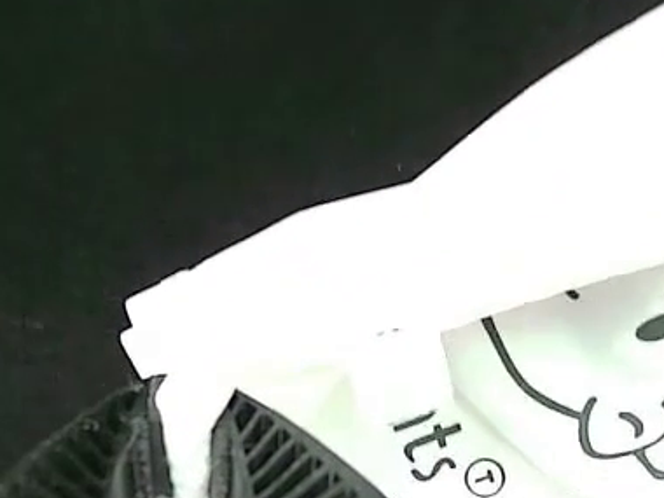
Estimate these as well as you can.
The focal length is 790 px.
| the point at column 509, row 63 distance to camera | 204 mm |
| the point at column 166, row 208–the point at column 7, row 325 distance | 54 mm |
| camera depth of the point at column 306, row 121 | 204 mm |
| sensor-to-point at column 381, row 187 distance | 207 mm |
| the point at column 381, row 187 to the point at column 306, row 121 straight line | 26 mm |
